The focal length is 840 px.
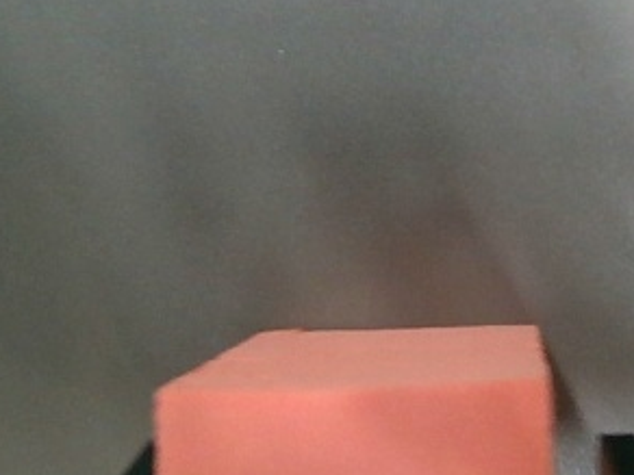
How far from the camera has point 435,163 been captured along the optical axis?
184mm

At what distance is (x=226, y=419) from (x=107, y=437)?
0.088m

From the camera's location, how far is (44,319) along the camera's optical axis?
0.209 meters

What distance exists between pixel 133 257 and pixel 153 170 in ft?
0.067

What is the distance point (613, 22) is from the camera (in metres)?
0.173

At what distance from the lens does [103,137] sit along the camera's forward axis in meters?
0.203

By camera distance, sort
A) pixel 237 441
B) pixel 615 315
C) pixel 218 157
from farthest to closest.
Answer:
1. pixel 218 157
2. pixel 615 315
3. pixel 237 441

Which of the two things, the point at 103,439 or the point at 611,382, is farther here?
the point at 103,439

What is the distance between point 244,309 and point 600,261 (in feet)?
0.262

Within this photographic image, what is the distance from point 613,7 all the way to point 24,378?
0.520ft

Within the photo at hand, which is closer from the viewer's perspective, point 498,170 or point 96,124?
point 498,170

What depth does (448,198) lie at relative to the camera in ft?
0.602

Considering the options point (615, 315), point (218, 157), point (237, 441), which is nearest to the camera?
point (237, 441)

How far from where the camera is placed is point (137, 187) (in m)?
0.201

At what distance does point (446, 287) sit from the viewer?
185 millimetres

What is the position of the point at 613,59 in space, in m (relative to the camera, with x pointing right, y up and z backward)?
(0.064, 0.038, -0.173)

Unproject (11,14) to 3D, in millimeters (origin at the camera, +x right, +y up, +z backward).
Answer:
(-71, 53, -207)

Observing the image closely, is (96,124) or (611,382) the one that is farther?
(96,124)

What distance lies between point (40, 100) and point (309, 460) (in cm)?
12.2

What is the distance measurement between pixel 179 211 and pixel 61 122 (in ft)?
0.116

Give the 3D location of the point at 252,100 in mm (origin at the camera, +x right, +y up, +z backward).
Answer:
(-14, 31, -194)

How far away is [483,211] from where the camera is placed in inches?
7.16

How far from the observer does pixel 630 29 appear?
0.172 metres
